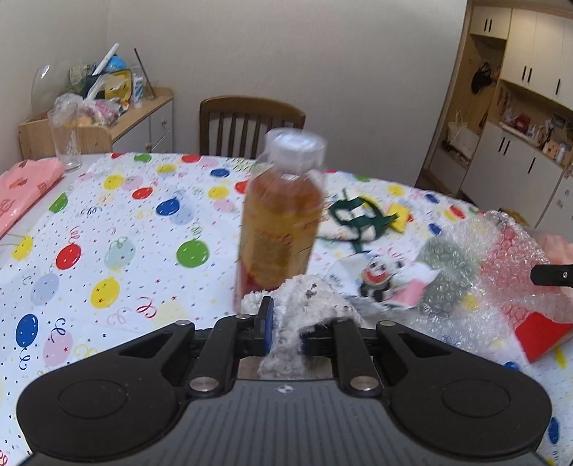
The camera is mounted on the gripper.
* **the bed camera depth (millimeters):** not in this picture
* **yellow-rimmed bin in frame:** no
* **foreground pick, the surface at (198, 114) vs the surface at (354, 143):** surface at (198, 114)
* **camera-to-tea bottle distance (millimeters):** 204
* **nearest pick (the surface at (97, 281), the surface at (241, 130)):** surface at (97, 281)
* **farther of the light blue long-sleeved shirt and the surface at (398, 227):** light blue long-sleeved shirt not visible
